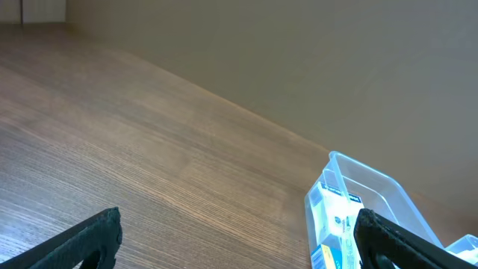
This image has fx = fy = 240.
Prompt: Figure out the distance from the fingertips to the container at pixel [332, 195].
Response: 28.1 centimetres

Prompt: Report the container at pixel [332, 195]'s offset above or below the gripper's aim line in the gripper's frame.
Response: 15.3 centimetres down

